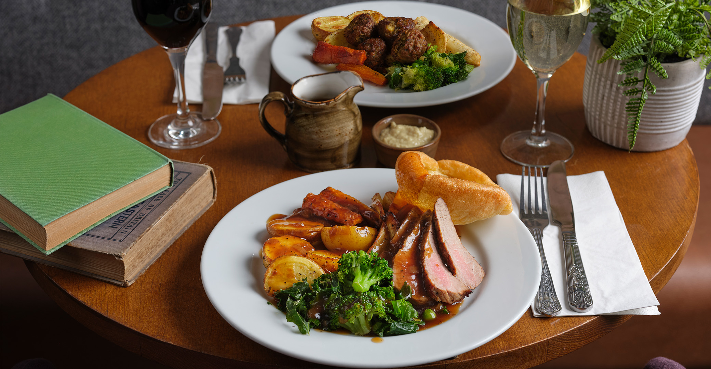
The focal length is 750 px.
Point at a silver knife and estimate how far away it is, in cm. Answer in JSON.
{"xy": [569, 237], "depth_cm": 68.5}
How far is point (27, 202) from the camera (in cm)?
64.3
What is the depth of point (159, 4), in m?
0.753
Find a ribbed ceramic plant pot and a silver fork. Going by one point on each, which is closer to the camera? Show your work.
Ribbed ceramic plant pot: at (658, 106), depth ≈ 77.0 cm
Silver fork: at (537, 231), depth ≈ 69.3 cm
Depths: 69.3 < 77.0
Closer: silver fork
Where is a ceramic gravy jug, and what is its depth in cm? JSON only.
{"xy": [320, 121], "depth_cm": 75.6}
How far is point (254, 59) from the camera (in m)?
1.005
